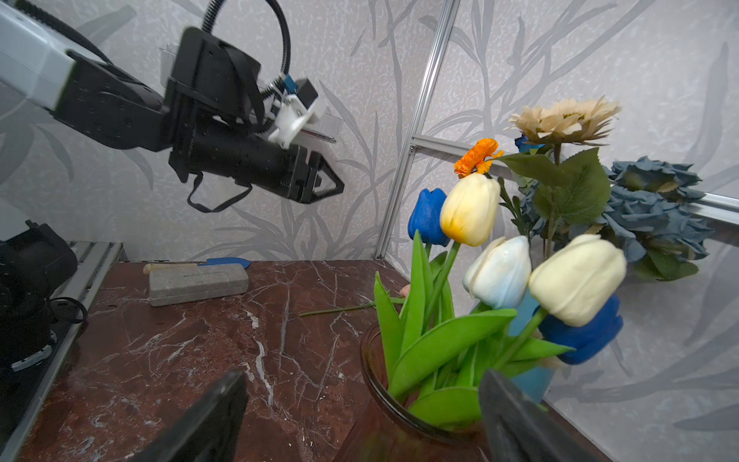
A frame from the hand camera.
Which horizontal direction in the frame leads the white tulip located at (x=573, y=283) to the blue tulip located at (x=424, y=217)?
left
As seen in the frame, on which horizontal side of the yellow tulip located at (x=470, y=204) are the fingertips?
left
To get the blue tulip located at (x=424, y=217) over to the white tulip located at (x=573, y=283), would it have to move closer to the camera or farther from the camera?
closer
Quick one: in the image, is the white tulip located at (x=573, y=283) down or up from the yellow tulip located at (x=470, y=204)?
down
